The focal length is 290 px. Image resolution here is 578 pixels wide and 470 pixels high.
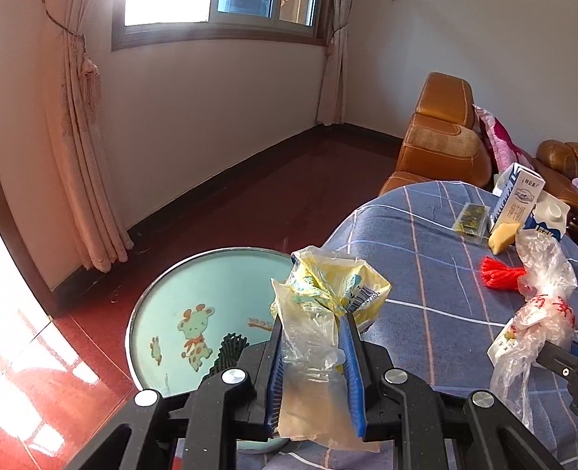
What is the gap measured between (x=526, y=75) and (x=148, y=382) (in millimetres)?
2963

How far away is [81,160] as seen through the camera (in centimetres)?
71.0

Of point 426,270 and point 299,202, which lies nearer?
point 426,270

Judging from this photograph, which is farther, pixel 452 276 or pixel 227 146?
pixel 227 146

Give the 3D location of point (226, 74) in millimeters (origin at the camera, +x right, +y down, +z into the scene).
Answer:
(-338, -825, 1313)

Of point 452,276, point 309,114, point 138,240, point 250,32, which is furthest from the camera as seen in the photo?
point 309,114

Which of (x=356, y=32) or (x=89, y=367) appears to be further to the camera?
(x=356, y=32)

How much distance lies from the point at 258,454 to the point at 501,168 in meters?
1.555

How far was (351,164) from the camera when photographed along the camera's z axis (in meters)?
2.160

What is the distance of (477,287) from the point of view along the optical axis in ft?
1.008

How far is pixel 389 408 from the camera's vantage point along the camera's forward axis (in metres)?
0.064

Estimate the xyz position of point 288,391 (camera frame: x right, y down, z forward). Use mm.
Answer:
(-1, 58, 97)

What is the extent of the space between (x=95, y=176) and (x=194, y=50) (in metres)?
0.716

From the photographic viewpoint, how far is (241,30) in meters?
1.234

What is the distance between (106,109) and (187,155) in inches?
20.80

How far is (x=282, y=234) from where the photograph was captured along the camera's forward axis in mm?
1384

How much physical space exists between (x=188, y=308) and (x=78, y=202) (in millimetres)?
722

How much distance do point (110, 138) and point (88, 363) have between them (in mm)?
796

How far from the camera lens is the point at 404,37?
1953 mm

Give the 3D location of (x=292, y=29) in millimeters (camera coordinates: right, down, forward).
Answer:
(-11, -1482, 1713)

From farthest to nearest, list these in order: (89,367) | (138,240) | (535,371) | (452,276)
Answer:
1. (138,240)
2. (89,367)
3. (452,276)
4. (535,371)

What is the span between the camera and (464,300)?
290 millimetres

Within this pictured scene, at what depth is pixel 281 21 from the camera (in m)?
1.564
